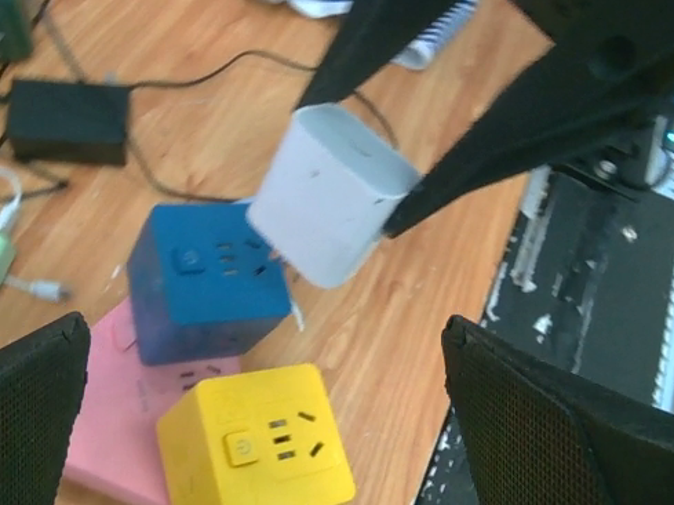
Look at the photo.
Of the pink adapter and the white adapter block, the one sitting further away is the pink adapter.
A grasp on the white adapter block requires a jaw opening of about 40 millimeters.
The real-world distance between the pink adapter @ (134, 391) and the blue socket cube @ (207, 280) is approximately 72 millimeters.
